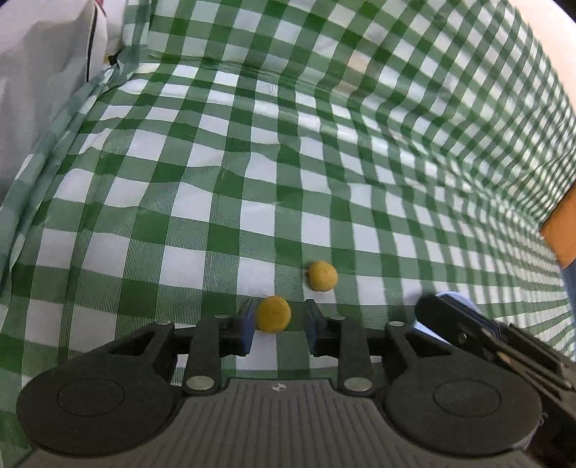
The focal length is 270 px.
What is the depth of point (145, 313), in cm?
16.7
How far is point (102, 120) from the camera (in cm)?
22.3
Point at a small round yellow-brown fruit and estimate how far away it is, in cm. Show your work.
Pixel: (273, 314)
Edge pixels: (273, 295), (273, 333)
Size in the image = 333 - 295 = 38 px
Real size ≈ 2.8 cm
Depth = focal length · real size / size in the image = 270 · 2.8 / 38 = 19.9 cm
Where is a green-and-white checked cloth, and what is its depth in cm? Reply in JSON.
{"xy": [395, 142], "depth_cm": 41.0}
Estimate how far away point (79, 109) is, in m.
0.202
